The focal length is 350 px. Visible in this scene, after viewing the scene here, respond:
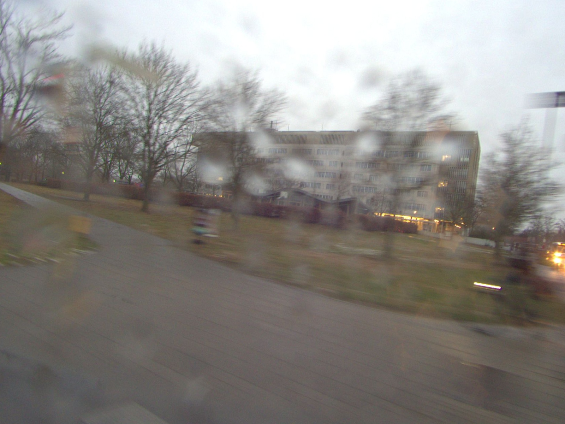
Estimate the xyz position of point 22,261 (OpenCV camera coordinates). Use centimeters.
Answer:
(-484, 89, 678)

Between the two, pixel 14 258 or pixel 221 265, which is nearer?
pixel 14 258

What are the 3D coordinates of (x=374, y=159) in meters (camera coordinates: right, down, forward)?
(4.82, -2.64, 18.12)

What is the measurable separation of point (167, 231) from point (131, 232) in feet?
4.98

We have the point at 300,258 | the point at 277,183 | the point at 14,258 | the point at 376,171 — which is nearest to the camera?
the point at 14,258

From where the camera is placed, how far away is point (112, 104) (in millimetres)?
5023

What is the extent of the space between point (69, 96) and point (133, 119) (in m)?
0.87

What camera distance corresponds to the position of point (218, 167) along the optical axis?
1118 cm

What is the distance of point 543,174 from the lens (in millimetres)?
17300

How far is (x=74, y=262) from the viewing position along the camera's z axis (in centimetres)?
717

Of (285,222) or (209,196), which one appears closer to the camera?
(209,196)

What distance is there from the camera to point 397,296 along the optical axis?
7559mm

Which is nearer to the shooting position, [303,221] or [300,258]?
[300,258]

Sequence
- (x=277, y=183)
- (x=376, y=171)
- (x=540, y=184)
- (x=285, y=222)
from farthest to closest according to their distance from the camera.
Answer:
(x=277, y=183), (x=285, y=222), (x=540, y=184), (x=376, y=171)

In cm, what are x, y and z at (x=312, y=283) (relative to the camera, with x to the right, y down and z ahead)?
(68, 155, 777)

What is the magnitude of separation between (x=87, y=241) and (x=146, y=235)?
8.66 feet

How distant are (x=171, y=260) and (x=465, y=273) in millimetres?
12481

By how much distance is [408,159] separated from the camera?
1651 cm

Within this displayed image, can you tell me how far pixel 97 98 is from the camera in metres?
4.81

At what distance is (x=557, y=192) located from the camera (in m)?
19.5

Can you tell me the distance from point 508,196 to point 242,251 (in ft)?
61.1

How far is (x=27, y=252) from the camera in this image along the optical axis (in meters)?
7.32

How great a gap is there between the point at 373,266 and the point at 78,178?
10.7 metres
